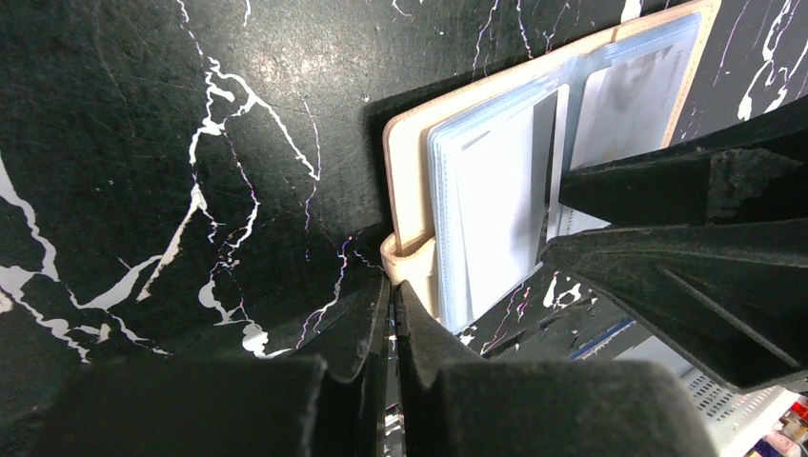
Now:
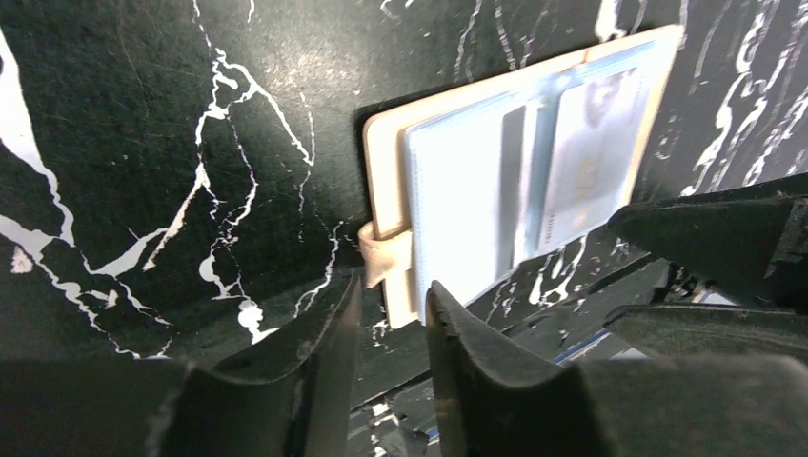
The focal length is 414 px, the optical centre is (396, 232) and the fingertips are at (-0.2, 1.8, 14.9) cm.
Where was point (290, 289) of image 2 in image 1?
[296, 310]
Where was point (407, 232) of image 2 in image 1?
[430, 240]
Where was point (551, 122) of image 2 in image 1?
[576, 110]
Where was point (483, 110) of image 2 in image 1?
[510, 104]
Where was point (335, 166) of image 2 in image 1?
[343, 179]
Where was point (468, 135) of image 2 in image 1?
[495, 132]
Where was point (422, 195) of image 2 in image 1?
[447, 200]
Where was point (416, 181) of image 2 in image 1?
[441, 185]
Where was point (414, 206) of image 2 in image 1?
[439, 211]
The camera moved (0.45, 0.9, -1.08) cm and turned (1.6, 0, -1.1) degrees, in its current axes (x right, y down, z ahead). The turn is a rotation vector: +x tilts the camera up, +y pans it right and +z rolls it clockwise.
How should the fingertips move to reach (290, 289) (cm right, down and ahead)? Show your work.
Same point in image 1: (296, 310)
Lens distortion: small
Corrected for the turn = (296, 310) rotated by (-1.6, 0, 1.1) degrees = (294, 320)
Parallax in y = 320 − 289 = 31 px
Pixels from centre = 320 − 232 = 88 px
Depth = (focal length × move down − pixels from centre × move ahead) / parallax = (414 × 0.9 − 88 × (-1.08)) / 31 = (372.6 − (-95.04)) / 31 = 467.64 / 31 = 15.1 cm
Right of the camera = (x − centre x) × depth / focal length = (290 − 396) × 15.1 / 414 = -3.9 cm
Down from the camera = (y − centre y) × depth / focal length = (289 − 232) × 15.1 / 414 = 2.1 cm
Offset = (right, down, depth) − fingertips = (-3.9, 2.1, 15.1) − (-0.2, 1.8, 14.9) = (-3.7, 0.3, 0.2) cm
Between the fingers? maybe
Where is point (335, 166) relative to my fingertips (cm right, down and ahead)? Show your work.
Same point in image 1: (343, 179)
Lens distortion: small
Corrected for the turn = (343, 179) rotated by (-1.6, 0, 1.1) degrees = (344, 190)
Parallax in y = 190 − 166 = 24 px
Pixels from centre = 190 − 232 = -42 px
Depth = (focal length × move down − pixels from centre × move ahead) / parallax = (414 × 0.9 − (-42) × (-1.08)) / 24 = (372.6 − 45.36) / 24 = 327.24 / 24 = 13.6 cm
Right of the camera = (x − centre x) × depth / focal length = (335 − 396) × 13.6 / 414 = -2.0 cm
Down from the camera = (y − centre y) × depth / focal length = (166 − 232) × 13.6 / 414 = -2.2 cm
Offset = (right, down, depth) − fingertips = (-2.0, -2.2, 13.6) − (-0.2, 1.8, 14.9) = (-1.8, -4.0, -1.3) cm
Between the fingers? no
